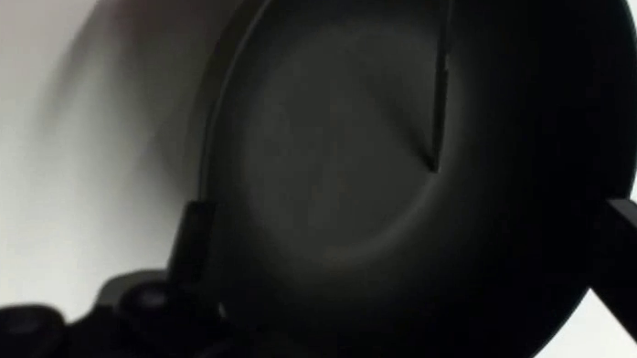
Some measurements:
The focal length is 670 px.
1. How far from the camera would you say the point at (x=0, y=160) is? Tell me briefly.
220mm, roughly.
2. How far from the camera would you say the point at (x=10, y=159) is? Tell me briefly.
221mm, roughly.
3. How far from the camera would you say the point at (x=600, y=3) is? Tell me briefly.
245mm, roughly.
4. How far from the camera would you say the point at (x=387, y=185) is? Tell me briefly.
297mm, roughly.
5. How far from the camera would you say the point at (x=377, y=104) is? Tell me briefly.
281mm, roughly.
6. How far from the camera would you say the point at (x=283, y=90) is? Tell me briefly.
258mm, roughly.
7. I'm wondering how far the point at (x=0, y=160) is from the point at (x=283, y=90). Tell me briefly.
About 103mm.
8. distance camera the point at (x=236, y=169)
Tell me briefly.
Looks like 254mm.
